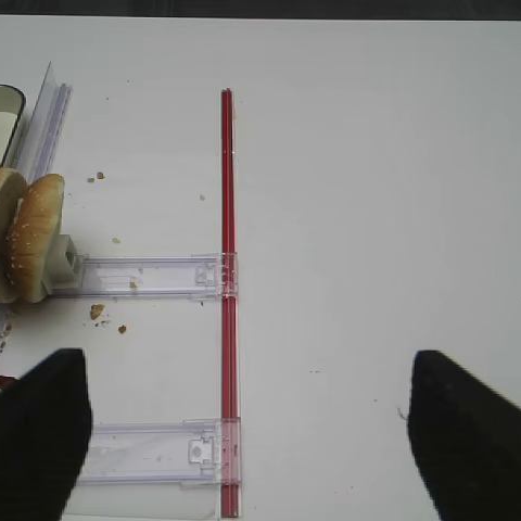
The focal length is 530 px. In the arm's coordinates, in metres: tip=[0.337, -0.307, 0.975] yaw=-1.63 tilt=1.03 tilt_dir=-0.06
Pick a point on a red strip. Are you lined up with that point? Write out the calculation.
Red strip: at (229, 309)
Going straight down, the gripper lands: below the image
Error right in the image ≈ -0.011 m
Error up in the image ≈ 0.146 m
Image right, in the arm's axes = (cos(yaw), sin(yaw)) = (cos(-1.63), sin(-1.63)) = (-0.059, -0.998)
Image up, in the arm's axes = (-sin(yaw), cos(yaw)) = (0.998, -0.059)
Move = error right × image right + error up × image up = -0.011 × (-0.059, -0.998) + 0.146 × (0.998, -0.059) = (0.146, 0.002) m
New position = tip + move = (0.337, -0.307) + (0.146, 0.002) = (0.483, -0.305) m
Length of the move = √(0.146² + 0.002²) = 0.146 m
Lined up (within 0.02 m)? 0.146 ≥ 0.02, so no
